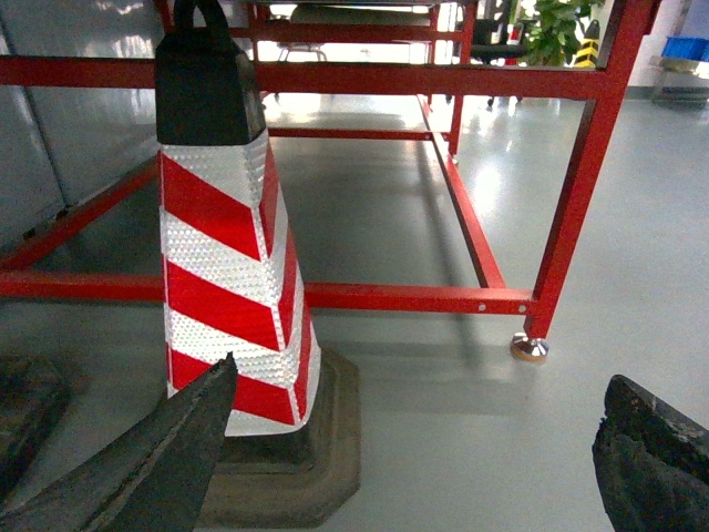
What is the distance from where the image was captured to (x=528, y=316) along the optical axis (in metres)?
0.934

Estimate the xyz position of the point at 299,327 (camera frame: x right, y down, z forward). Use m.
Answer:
(-0.093, 0.075, 0.657)

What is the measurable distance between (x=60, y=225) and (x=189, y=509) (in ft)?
4.368

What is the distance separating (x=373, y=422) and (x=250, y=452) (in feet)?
0.764

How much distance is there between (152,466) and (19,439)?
825 mm

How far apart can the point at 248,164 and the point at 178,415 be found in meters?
0.448

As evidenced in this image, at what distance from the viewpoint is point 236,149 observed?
48.2cm

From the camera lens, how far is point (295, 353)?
63.0 centimetres

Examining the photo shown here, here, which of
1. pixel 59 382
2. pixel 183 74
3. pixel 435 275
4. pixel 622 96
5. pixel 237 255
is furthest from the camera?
pixel 435 275

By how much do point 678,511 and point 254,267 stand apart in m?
0.503

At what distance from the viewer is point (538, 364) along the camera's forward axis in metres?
0.940

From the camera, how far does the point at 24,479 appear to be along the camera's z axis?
687mm

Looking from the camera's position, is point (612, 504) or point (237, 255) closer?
point (612, 504)

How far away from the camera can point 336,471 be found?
68.5 cm

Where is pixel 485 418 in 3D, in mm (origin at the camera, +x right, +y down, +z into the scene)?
(227, 262, 821)

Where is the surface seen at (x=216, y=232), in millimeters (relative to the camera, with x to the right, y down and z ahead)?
(-170, -52, 518)

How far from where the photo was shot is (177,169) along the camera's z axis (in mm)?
489

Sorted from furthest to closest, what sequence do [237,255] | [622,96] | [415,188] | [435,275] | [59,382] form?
[415,188], [435,275], [59,382], [622,96], [237,255]

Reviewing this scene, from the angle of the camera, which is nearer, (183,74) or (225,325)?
(183,74)

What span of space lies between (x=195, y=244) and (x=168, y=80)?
0.585 feet

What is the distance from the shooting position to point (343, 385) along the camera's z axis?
836 mm

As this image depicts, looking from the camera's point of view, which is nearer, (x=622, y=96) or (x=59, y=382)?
(x=622, y=96)

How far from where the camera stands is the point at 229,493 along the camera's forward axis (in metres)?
0.650
